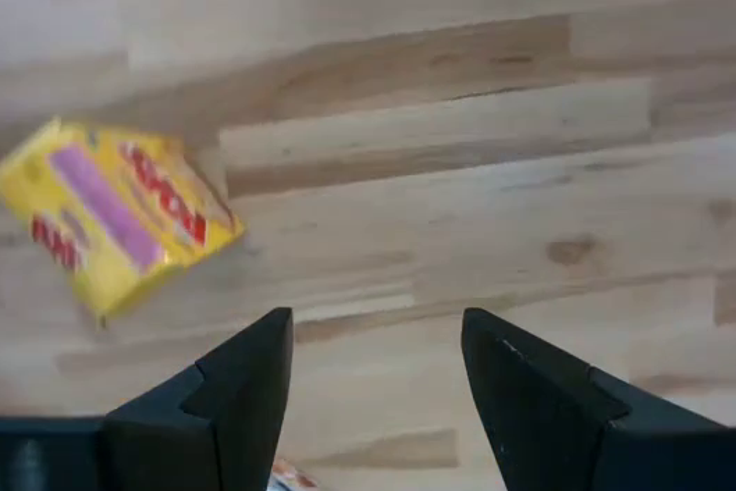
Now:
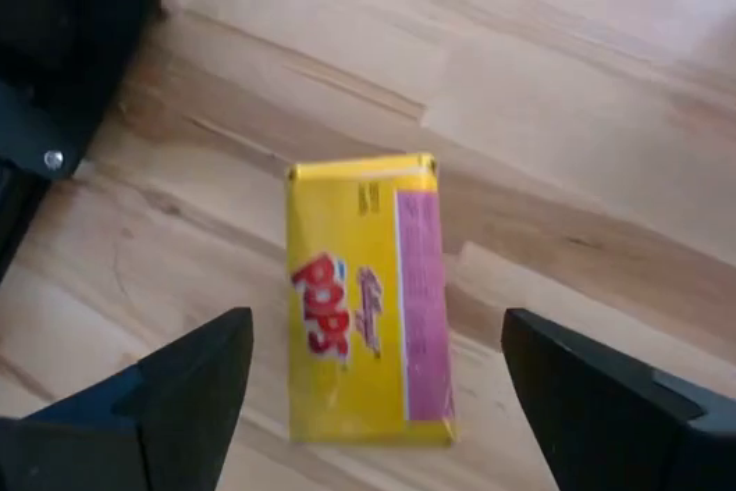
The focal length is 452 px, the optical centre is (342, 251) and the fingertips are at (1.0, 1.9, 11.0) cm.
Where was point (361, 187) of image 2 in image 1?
[22, 167]
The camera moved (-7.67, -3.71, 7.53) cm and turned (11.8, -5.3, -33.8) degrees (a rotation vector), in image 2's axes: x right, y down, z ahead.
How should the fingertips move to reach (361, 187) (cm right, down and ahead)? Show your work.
Same point in image 1: (22, 167)
Lens distortion: small
With the camera's turn undone = (22, 167) rotated by (-11.8, 5.3, 33.8) degrees = (157, 122)
Parallax in x = 157 - 361 = -204 px
Pixels from centre = 157 - 342 = -185 px
Depth = (focal length · move right - pixels from centre · move ahead) / parallax = (452 · (-7.67) - (-185) · 7.53) / (-204) = (-3466.84 - (-1393.05)) / (-204) = -2073.79 / (-204) = 10.2 cm
Right of the camera = (x - centre x) · depth / focal length = (361 - 342) · 10.2 / 452 = 0.4 cm
Down from the camera = (y - centre y) · depth / focal length = (187 - 251) · 10.2 / 452 = -1.4 cm
From the fingertips = (right, down, depth) - fingertips = (0.4, -1.4, 10.2) - (1.0, 1.9, 11.0) = (-0.6, -3.3, -0.8) cm
Between the fingers? no
